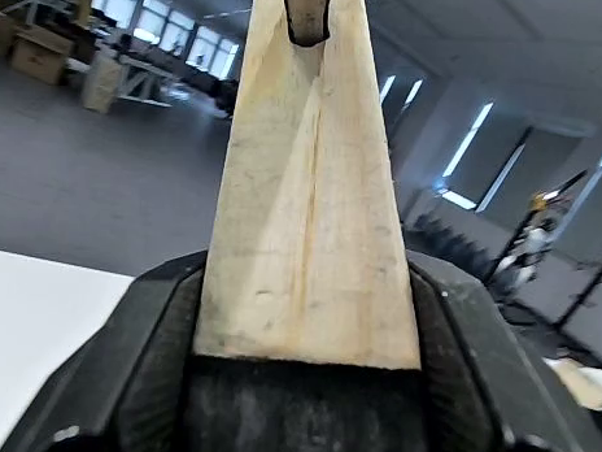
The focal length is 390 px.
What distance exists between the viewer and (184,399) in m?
0.068

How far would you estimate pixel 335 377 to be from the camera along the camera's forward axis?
0.225 feet

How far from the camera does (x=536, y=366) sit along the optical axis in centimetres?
5.6

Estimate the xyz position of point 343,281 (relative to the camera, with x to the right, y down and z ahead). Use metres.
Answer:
(0.008, 0.011, 0.076)

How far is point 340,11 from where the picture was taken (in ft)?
0.359

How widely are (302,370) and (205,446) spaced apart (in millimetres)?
20

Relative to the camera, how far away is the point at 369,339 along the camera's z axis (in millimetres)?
70

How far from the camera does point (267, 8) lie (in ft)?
0.368

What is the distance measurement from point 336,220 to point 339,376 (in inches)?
1.22

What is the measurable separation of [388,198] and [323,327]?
0.032 metres

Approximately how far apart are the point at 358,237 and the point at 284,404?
1.38 inches

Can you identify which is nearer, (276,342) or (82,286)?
(276,342)

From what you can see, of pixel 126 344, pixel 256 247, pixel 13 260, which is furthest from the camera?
pixel 13 260

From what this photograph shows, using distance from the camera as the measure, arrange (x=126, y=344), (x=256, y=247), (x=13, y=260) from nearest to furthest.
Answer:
(x=126, y=344)
(x=256, y=247)
(x=13, y=260)

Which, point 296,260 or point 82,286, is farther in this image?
point 82,286

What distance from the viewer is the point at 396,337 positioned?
7.0cm

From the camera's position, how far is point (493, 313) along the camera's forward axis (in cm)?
6.5

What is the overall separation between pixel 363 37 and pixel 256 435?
0.318 ft

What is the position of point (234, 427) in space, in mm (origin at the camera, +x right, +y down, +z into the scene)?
(-11, 34, 66)

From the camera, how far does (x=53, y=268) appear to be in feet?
1.391

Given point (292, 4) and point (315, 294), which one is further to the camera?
point (292, 4)

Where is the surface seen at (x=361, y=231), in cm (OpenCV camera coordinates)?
(1.3, 0.1, 8.1)

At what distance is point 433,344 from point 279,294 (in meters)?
0.030
